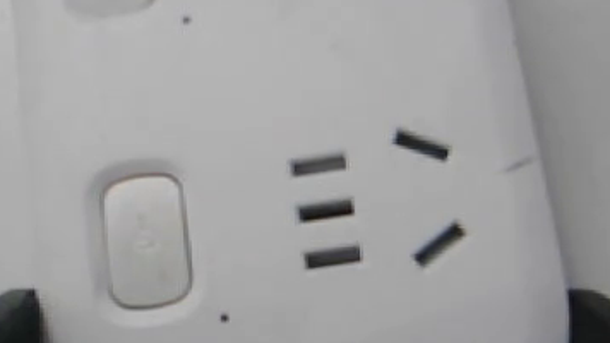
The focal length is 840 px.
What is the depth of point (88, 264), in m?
0.11
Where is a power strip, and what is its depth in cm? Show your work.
Location: (297, 271)
Edges: (29, 141), (525, 97)
Apparent span = √((525 - 29)² + (141 - 97)²) = 498 px
True span ≈ 6.7 cm
Distance = focal length × true span / apparent span = 840 × 6.7 / 498 = 11.3 cm
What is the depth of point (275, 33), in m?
0.11
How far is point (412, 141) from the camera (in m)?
0.11
